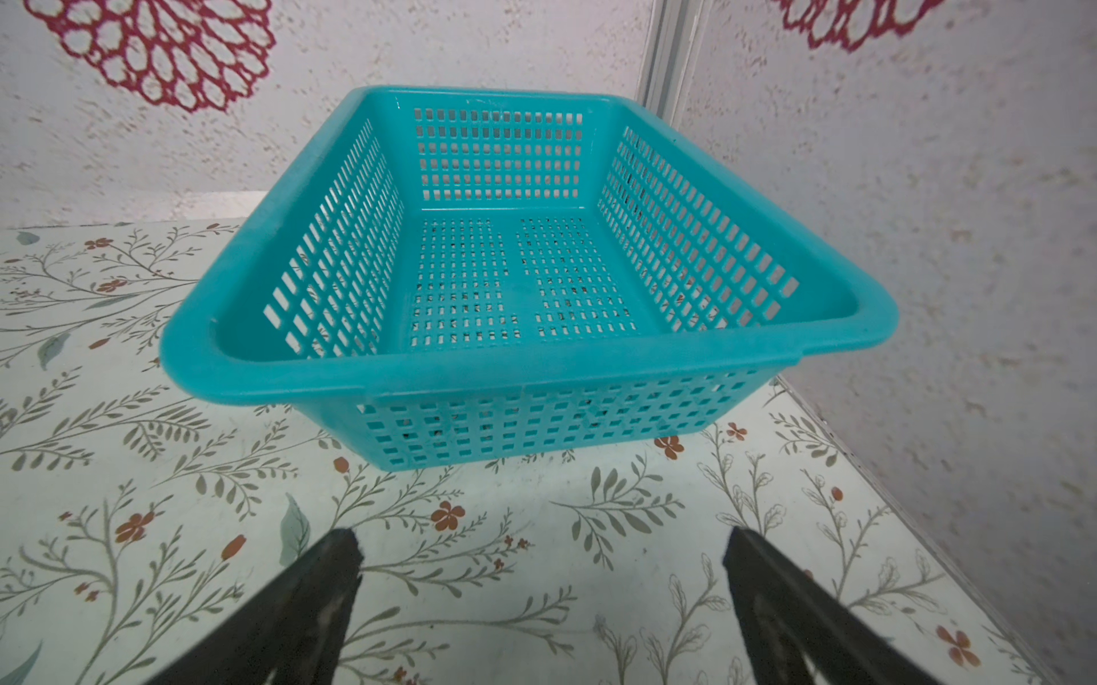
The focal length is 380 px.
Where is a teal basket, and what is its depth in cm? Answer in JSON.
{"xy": [504, 277], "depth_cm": 33.2}
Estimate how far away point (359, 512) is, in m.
0.185
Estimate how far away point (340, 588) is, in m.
0.087
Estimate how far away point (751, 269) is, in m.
0.214
